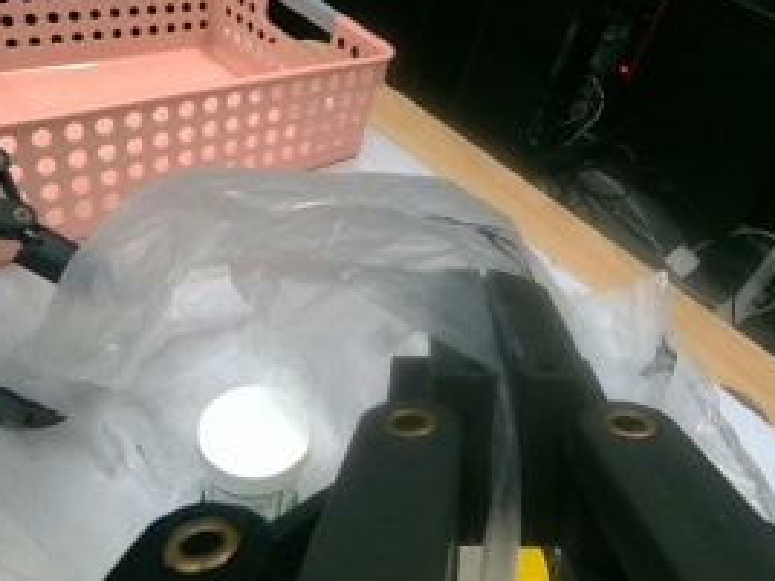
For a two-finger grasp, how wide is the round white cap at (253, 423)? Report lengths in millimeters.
36
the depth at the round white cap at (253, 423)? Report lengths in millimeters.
225
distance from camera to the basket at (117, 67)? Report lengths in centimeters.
48.3
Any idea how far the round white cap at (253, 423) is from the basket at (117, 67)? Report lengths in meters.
0.388
